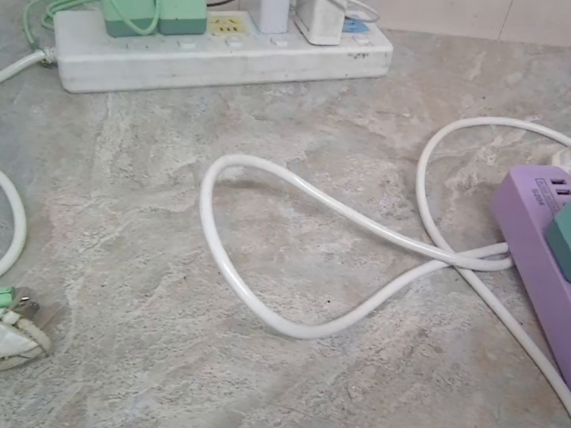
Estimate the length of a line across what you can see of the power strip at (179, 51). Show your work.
Actual span: about 29.6 cm
Endpoints: (56, 51), (392, 51)
Apparent span = 392 - 56 = 336 px
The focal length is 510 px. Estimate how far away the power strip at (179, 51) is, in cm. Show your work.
Distance = focal length * actual span / apparent span = 510 * 29.6 / 336 = 44.9 cm
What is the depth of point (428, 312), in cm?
33.0
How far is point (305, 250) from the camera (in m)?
0.348
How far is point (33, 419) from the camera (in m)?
0.248
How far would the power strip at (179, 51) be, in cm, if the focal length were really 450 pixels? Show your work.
Distance = focal length * actual span / apparent span = 450 * 29.6 / 336 = 39.6 cm
